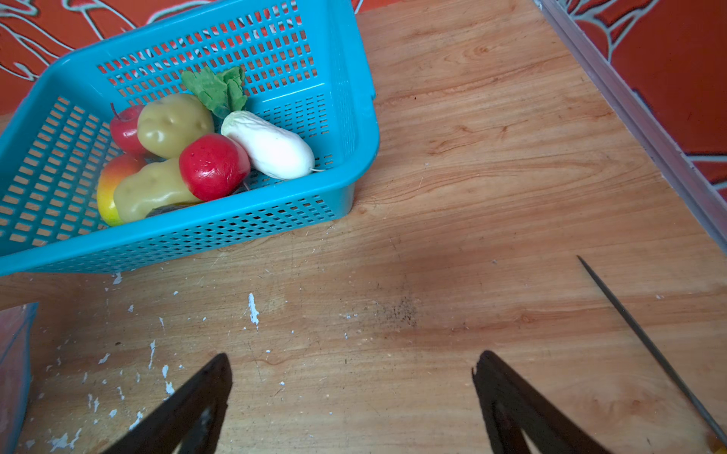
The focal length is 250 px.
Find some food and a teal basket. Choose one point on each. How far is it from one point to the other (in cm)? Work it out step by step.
Food: pixel (212, 165), depth ≈ 22.7 cm
Teal basket: pixel (235, 231), depth ≈ 22.5 cm
Difference across the image ≈ 5.9 cm
Depth difference = 22.7 - 22.5 = 0.2 cm
Total distance = sqrt(difference across the image^2 + depth difference^2) = sqrt(5.9^2 + 0.2^2) = 5.9 cm
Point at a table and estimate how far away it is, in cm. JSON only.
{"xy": [471, 196], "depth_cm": 24.4}
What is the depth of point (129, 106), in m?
0.342
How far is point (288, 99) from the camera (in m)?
0.349
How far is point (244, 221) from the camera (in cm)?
20.8
